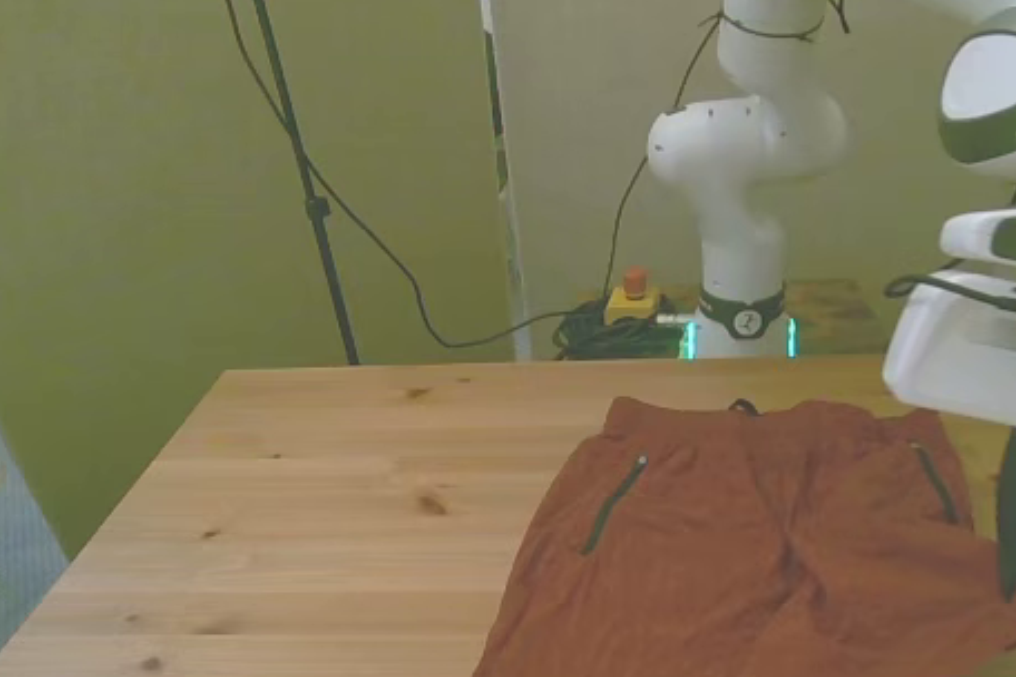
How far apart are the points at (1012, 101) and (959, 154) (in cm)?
5.2
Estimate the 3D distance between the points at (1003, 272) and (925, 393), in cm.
7.1
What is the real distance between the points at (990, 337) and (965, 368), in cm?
2.0
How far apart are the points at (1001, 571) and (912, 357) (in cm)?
13.3
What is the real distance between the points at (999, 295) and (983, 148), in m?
0.10
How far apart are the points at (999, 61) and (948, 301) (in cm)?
13.7
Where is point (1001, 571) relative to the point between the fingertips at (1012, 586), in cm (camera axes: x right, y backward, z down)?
-0.9, 0.7, -1.0
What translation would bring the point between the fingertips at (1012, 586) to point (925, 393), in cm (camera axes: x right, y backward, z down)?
-6.0, 3.1, -10.8
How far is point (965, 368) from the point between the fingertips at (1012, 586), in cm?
13.2
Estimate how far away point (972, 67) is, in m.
0.49
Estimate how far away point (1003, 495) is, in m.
0.49
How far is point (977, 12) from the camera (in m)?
0.63
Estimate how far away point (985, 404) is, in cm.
45.7
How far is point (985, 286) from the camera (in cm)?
43.9
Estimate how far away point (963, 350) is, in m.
0.45
